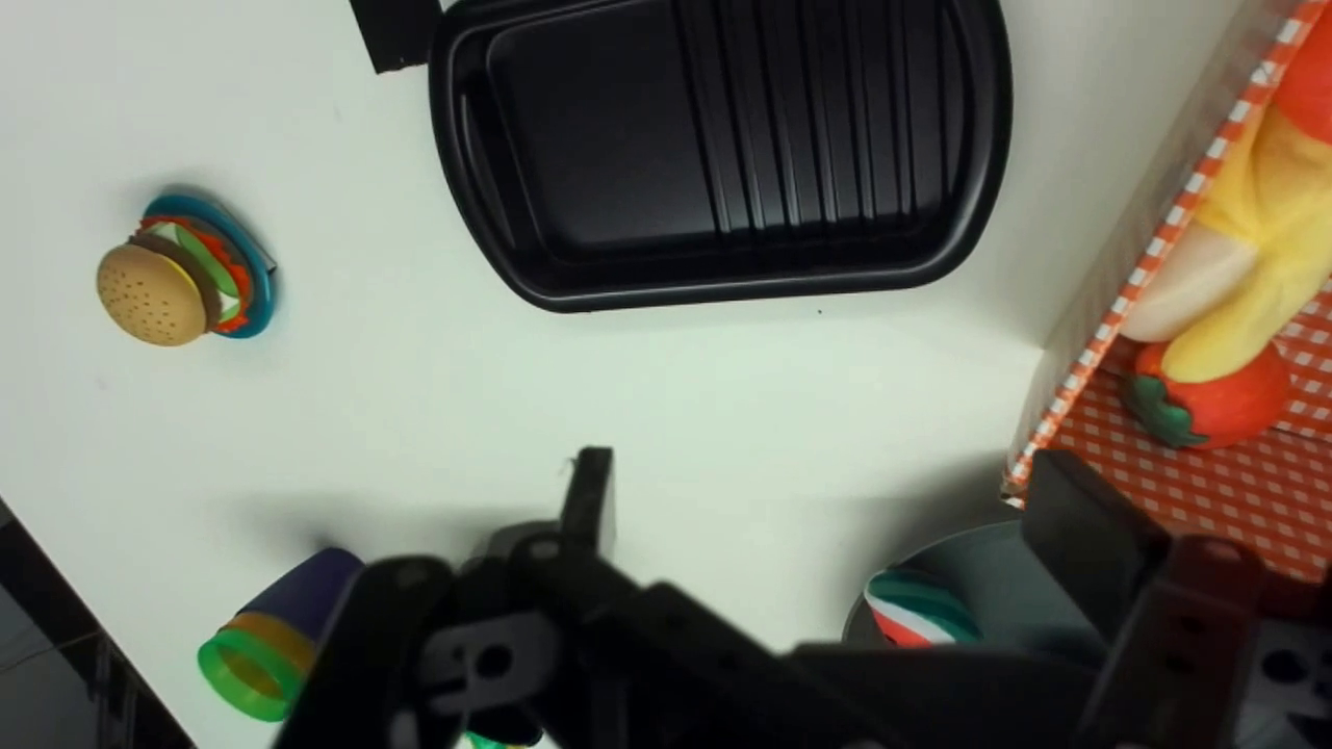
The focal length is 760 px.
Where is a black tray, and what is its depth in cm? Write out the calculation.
Location: (710, 149)
Edge pixels: (441, 156), (1005, 156)
Size in the image = 1005 - 441 = 564 px
True size ≈ 26.3 cm
Distance = focal length × true size / size in the image = 760 × 26.3 / 564 = 35.4 cm
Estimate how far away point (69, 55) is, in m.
0.449
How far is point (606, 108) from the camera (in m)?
0.366
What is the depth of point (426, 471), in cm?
54.2
